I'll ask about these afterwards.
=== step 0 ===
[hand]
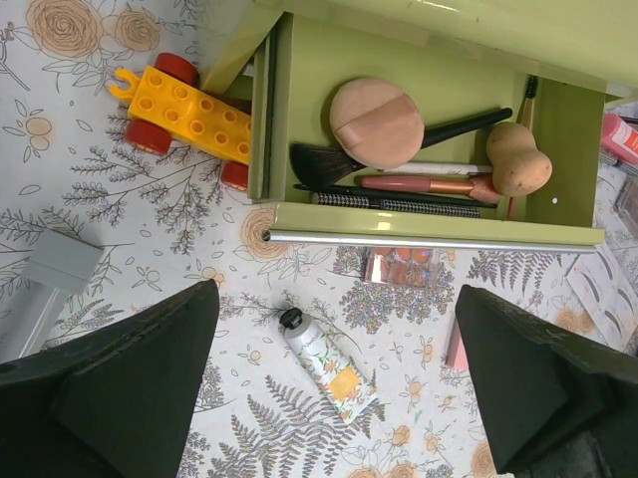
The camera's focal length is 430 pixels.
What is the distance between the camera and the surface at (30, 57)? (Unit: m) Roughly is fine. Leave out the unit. 0.27
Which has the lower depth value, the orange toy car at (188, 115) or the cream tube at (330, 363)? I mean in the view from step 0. orange toy car
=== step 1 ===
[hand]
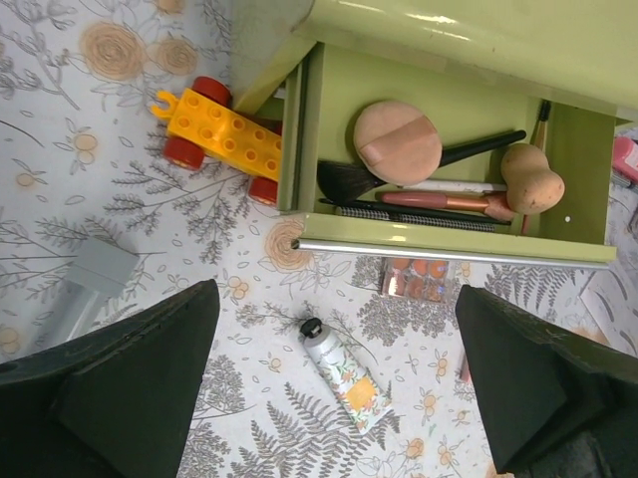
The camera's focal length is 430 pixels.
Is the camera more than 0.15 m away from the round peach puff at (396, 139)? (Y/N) Y.
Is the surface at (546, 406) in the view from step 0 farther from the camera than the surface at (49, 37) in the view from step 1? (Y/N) N.
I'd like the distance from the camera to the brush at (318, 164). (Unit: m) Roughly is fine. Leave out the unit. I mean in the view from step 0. 0.25
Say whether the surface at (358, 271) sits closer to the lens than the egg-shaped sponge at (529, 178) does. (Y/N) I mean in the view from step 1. N.
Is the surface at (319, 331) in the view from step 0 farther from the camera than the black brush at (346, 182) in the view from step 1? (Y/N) Y.
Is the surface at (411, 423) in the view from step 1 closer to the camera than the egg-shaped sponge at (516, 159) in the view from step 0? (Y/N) N.
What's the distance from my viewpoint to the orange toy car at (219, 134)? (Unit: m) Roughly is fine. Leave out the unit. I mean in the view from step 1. 0.30
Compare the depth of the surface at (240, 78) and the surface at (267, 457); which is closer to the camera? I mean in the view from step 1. surface at (240, 78)
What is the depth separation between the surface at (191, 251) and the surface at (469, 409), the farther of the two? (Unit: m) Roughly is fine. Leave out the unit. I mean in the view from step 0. 0.11
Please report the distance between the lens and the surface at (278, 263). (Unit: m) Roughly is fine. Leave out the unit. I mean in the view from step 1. 0.34
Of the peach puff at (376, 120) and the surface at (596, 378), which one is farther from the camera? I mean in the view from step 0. peach puff at (376, 120)
